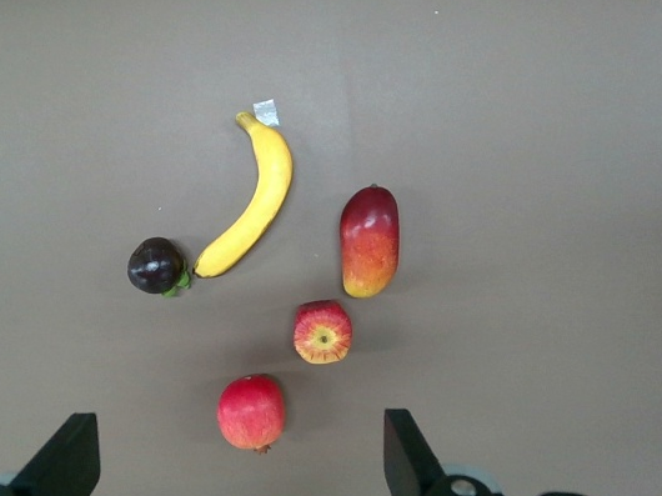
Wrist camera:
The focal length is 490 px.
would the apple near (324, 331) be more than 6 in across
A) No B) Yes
A)
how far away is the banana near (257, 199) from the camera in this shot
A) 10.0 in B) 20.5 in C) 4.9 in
B)
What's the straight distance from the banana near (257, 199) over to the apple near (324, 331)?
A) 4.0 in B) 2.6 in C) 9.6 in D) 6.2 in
D)
